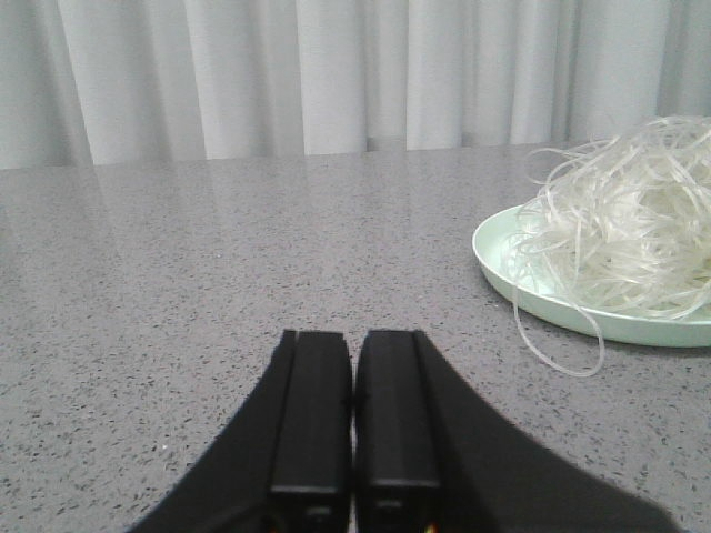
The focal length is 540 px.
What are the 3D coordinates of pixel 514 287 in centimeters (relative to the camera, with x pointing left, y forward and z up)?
(-9.0, 30.9, -2.6)

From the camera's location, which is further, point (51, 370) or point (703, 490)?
point (51, 370)

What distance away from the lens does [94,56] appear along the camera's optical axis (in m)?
0.69

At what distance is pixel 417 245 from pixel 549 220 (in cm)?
10.8

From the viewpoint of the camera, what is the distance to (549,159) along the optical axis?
0.65 meters

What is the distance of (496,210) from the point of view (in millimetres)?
487

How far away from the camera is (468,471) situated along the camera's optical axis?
0.07 metres

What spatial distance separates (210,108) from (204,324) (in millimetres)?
463

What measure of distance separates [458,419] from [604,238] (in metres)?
0.26

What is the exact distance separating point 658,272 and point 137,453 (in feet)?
0.87

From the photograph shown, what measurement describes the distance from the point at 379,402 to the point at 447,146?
2.195 feet

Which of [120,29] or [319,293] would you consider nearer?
[319,293]

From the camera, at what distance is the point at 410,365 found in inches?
4.03

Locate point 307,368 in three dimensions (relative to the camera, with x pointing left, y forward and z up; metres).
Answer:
(0.009, 0.099, -0.023)

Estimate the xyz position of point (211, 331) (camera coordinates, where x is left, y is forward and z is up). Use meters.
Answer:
(0.085, 0.321, -0.053)

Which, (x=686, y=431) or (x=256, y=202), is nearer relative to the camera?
(x=686, y=431)

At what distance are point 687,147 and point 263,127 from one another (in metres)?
0.55

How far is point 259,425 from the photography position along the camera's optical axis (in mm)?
82

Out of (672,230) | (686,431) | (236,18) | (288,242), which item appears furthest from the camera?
(236,18)

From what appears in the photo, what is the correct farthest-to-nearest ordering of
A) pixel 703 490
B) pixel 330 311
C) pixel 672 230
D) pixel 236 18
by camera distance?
pixel 236 18 > pixel 330 311 > pixel 672 230 > pixel 703 490

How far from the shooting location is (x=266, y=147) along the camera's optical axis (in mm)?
765

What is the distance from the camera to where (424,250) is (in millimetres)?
414

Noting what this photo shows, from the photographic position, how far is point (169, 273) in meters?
0.40
